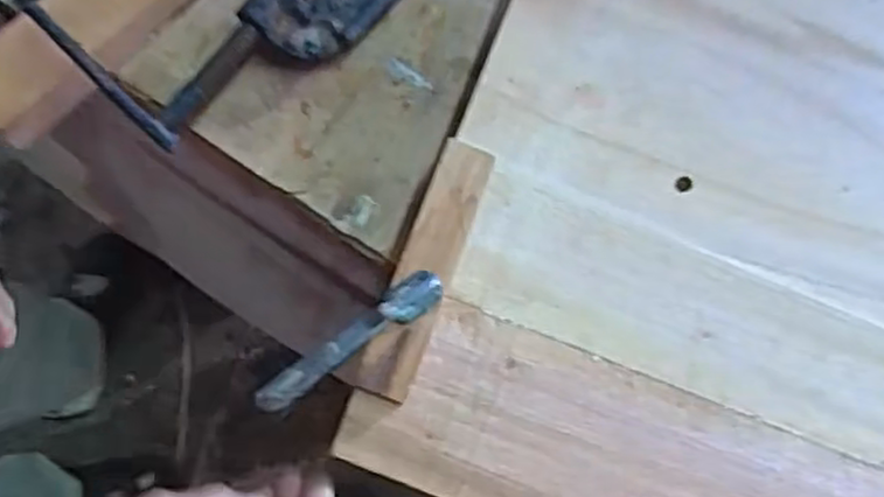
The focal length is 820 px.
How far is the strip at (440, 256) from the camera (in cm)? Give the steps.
Edge pixels: (477, 148), (379, 397)
True size ≈ 15.8 cm
Apparent size = √((477 - 379)² + (397 - 148)²) = 268 px
Depth = focal length × true size / apparent size = 820 × 15.8 / 268 = 48.3 cm
